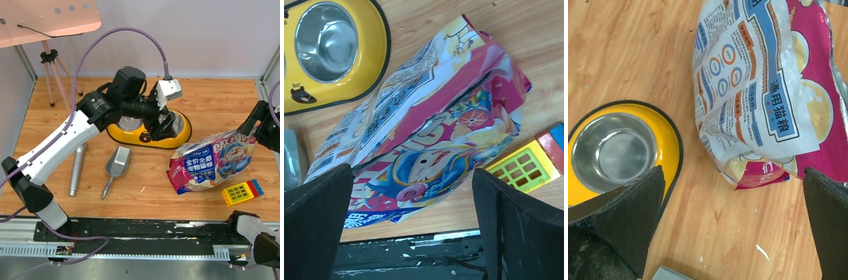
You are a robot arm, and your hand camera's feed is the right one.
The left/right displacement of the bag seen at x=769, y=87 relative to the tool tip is 34 millimeters to the right.
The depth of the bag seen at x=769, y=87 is 247 millimeters.
